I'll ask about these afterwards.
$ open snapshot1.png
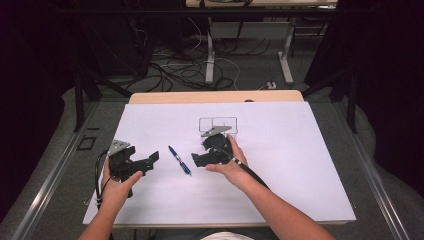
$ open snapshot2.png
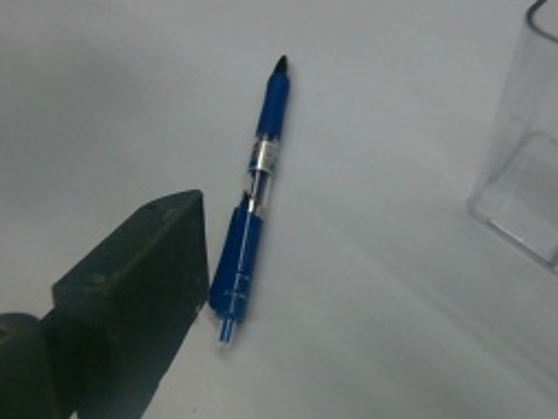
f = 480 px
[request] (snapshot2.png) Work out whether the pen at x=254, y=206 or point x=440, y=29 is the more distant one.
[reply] Point x=440, y=29 is deeper.
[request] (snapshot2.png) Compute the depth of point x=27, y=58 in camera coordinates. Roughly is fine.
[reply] It's roughly 30 centimeters from the lens.
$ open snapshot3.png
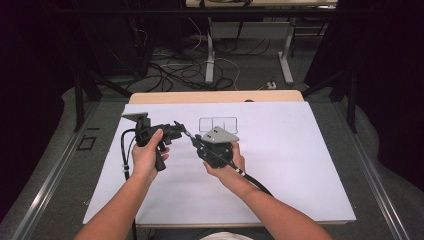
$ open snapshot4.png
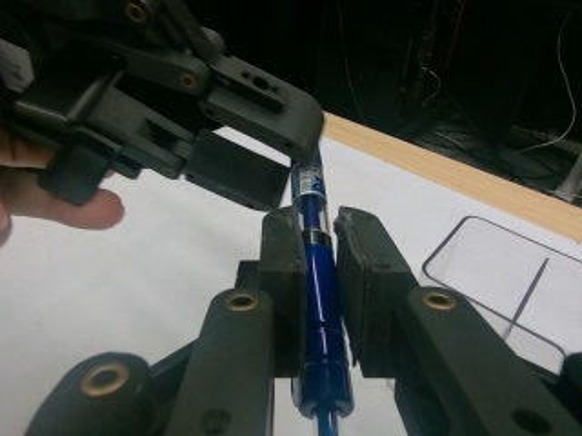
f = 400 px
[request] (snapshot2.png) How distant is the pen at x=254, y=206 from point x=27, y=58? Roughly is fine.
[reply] I get 18 centimeters.
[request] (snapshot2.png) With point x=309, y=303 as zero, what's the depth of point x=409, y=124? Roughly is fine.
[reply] It's 3 centimeters farther away.
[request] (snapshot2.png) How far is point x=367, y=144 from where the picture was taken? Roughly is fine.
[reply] Roughly 23 centimeters.
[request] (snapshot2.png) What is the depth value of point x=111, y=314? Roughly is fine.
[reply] Its depth is about 7 centimeters.
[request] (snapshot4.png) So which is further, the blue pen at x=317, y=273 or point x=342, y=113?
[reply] Point x=342, y=113 is the more distant one.
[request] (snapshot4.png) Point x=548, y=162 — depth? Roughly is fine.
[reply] Somewhere near 170 centimeters.
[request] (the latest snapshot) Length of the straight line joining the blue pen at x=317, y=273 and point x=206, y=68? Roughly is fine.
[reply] It comes to 7 centimeters.
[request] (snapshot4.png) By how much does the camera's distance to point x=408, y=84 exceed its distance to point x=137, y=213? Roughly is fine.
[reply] Something like 137 centimeters.
